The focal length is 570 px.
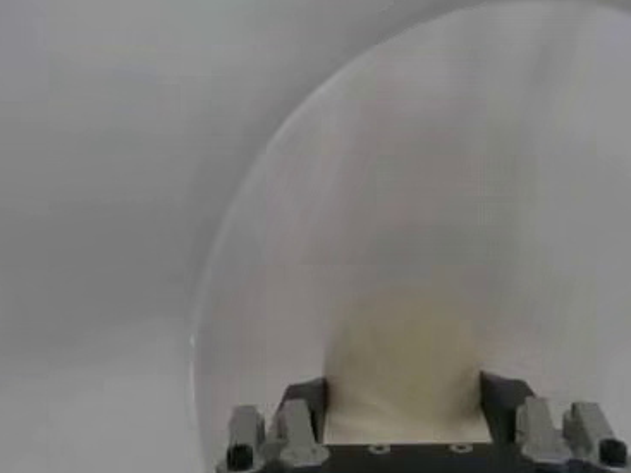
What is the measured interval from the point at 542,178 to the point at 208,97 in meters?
0.155

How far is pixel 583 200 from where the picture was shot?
258 millimetres

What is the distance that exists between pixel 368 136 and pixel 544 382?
14.5 cm

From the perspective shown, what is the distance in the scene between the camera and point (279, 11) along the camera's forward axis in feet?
0.833

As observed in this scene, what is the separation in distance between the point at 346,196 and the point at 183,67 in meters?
0.088

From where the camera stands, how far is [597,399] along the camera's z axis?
26.5cm

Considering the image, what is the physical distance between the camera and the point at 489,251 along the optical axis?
0.259m

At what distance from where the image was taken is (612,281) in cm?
26.2

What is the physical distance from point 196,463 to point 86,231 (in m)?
0.113

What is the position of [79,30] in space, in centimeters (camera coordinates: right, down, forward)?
(-9.6, -8.5, 25.0)

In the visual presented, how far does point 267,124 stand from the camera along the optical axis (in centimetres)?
25.5

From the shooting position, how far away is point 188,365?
0.833 feet

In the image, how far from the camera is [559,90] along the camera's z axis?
0.805ft

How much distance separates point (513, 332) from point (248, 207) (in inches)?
5.38

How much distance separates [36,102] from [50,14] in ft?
0.119

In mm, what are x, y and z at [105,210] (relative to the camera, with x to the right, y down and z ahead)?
(-88, -11, 253)

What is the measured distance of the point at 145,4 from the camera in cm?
25.1

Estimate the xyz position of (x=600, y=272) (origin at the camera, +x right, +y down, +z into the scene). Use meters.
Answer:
(0.139, 0.017, 0.262)
